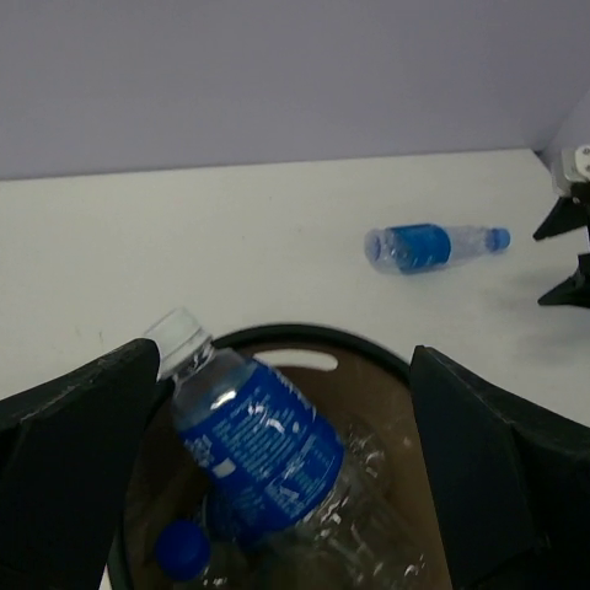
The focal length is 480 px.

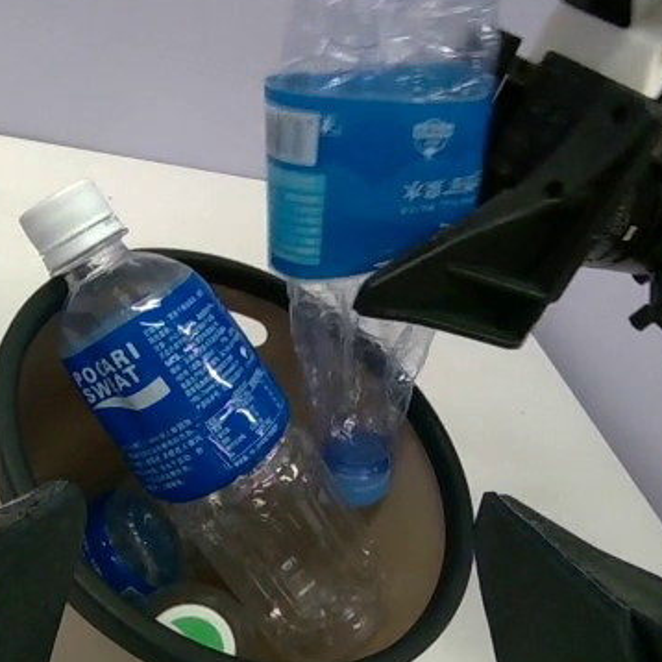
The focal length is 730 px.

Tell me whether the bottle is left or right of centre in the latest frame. left
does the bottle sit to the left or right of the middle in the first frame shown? right
